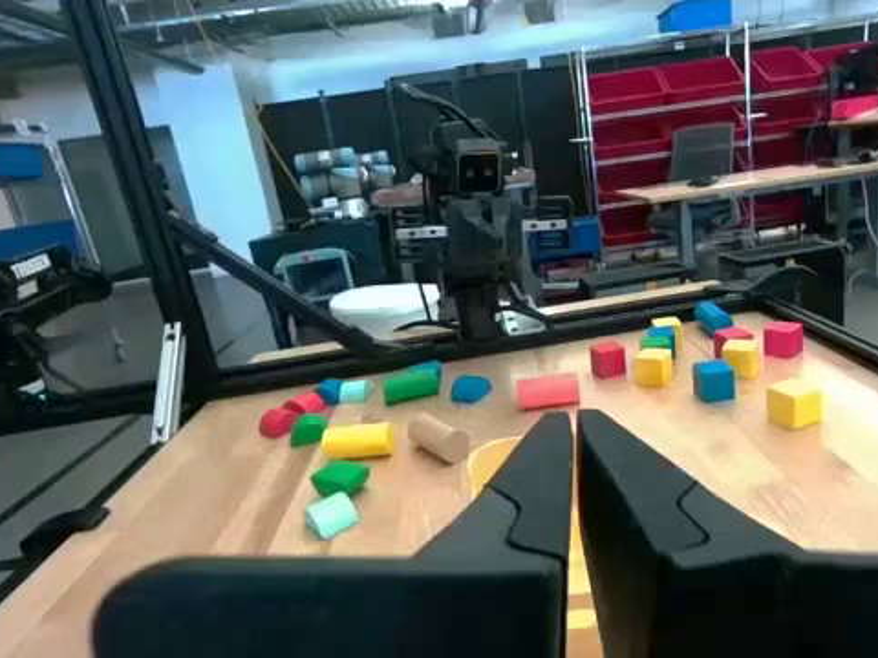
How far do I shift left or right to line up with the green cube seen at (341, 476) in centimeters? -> Roughly 15.0 centimeters to the left.
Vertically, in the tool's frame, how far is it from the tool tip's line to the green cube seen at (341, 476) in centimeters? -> A correction of 21.9 centimeters down.
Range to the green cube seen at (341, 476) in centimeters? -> The green cube seen at (341, 476) sits about 47.2 centimeters away.
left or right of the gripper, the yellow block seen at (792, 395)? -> I'd say right.
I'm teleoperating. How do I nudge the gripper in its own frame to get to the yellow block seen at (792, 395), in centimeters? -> Using the gripper's own axes, the move from the fingertips to the yellow block seen at (792, 395) is 21.1 centimeters to the right, 15.9 centimeters down and 32.8 centimeters forward.
